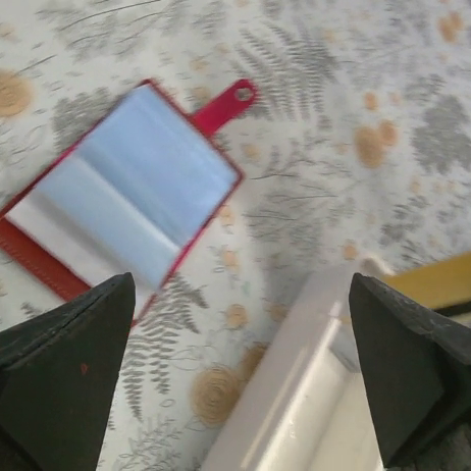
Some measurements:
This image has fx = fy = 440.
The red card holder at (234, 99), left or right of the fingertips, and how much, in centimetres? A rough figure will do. 1 centimetre to the left.
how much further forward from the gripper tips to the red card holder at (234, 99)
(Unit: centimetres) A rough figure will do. 21 centimetres.
